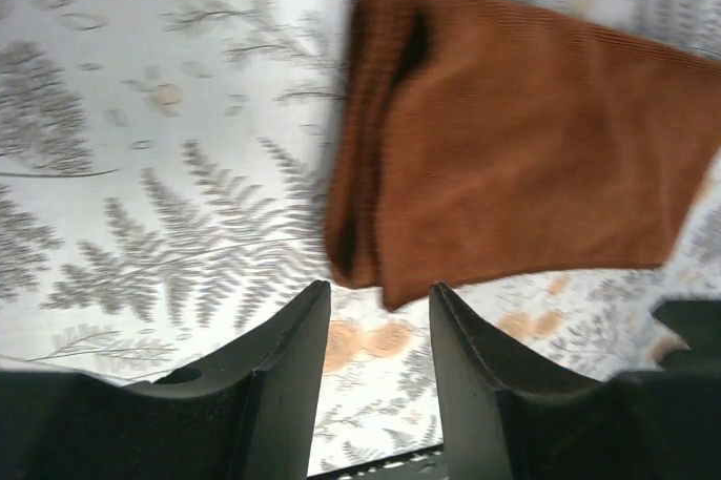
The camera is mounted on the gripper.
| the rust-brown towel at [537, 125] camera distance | 9 in |
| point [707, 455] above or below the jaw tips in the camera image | below |
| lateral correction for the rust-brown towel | right |
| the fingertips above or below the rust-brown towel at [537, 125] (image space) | below |
